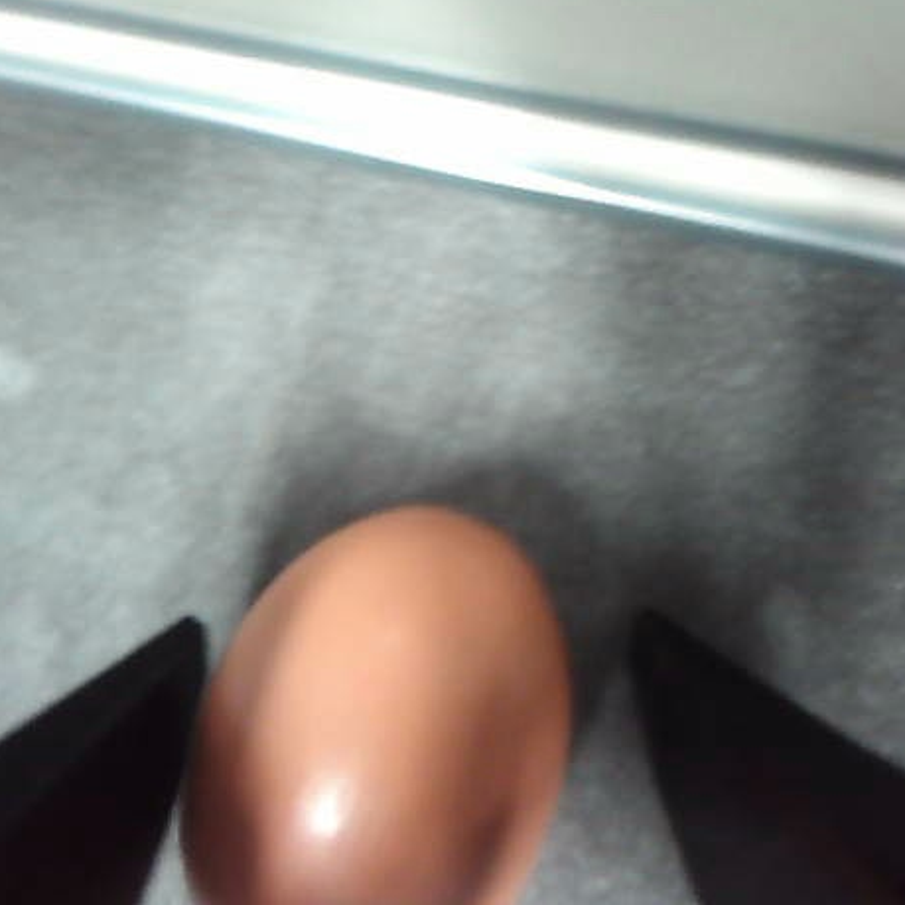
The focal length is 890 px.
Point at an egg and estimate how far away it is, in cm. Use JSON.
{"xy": [385, 732], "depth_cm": 8.9}
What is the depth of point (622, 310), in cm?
13.2
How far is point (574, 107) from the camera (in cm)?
10.2
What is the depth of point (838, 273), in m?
0.128
